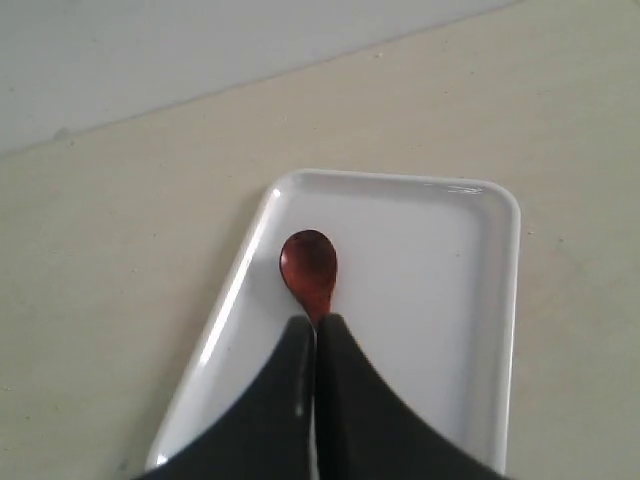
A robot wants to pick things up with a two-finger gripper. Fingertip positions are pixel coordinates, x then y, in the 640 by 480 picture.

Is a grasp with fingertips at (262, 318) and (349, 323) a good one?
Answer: No

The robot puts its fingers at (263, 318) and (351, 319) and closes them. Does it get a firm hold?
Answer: No

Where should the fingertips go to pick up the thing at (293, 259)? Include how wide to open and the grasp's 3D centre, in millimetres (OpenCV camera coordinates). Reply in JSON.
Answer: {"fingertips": [[270, 277], [354, 276]], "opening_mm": 62, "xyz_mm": [-5, 42, 354]}

